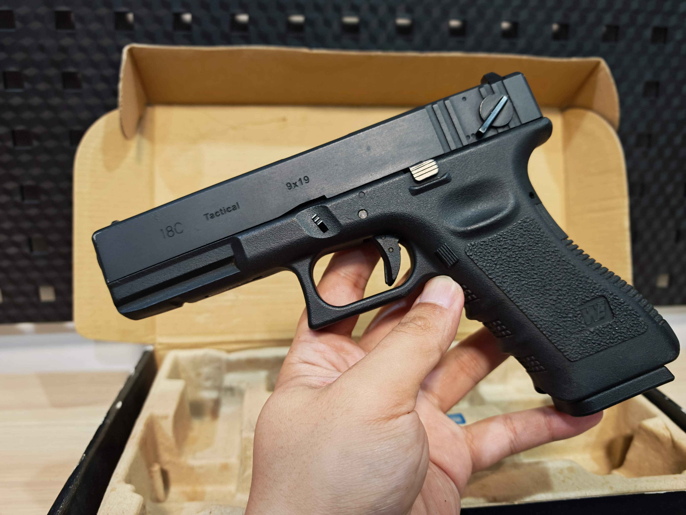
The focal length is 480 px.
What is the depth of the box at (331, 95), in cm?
30.4
